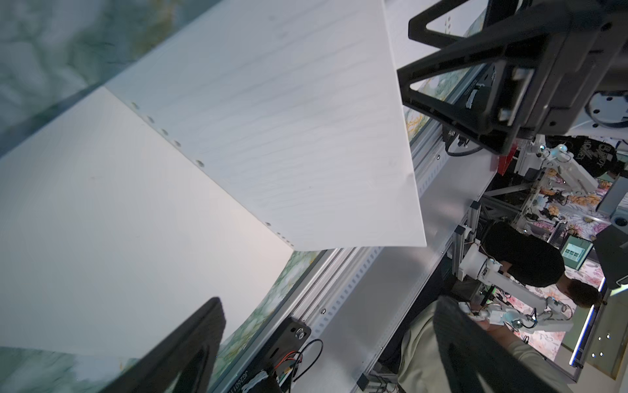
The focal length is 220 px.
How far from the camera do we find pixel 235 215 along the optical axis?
200 millimetres

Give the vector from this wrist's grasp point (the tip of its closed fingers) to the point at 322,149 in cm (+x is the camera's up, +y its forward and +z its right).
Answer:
(7.0, 3.3, -0.1)

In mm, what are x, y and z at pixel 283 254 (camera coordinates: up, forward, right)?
(-77, 261, -47)

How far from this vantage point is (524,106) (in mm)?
102

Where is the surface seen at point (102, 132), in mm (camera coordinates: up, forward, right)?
(28, 125, -126)

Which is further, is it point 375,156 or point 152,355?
point 375,156

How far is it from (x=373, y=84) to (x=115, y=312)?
0.232 meters

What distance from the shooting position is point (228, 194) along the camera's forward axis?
7.42 inches

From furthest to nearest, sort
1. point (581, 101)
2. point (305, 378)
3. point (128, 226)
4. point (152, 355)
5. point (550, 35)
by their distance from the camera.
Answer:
1. point (305, 378)
2. point (128, 226)
3. point (581, 101)
4. point (550, 35)
5. point (152, 355)

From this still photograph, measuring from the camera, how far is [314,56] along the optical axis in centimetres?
9.3

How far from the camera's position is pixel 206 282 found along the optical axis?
0.206 meters

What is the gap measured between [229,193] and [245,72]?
0.108m

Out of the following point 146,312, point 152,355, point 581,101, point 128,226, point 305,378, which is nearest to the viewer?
point 152,355

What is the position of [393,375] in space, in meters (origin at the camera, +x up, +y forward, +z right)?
(-0.692, 0.855, 0.269)

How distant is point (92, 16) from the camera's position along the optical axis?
0.365 ft

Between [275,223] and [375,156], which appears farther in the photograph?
[275,223]

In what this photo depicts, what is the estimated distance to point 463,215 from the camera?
2.674 ft

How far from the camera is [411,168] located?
0.122m

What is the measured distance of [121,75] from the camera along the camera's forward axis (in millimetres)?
122

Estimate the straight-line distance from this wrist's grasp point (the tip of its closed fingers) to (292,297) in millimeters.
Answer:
235

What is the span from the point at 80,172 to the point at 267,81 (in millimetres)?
120

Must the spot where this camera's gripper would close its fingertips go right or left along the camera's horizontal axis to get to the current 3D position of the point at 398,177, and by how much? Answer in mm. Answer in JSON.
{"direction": "right", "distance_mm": 44}

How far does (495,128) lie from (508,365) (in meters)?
0.106

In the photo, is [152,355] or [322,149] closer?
[152,355]

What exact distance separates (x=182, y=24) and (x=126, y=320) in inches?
8.14

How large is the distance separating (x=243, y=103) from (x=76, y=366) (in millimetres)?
222

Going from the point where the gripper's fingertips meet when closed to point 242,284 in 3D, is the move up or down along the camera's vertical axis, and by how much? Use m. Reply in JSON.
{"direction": "down", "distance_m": 0.049}
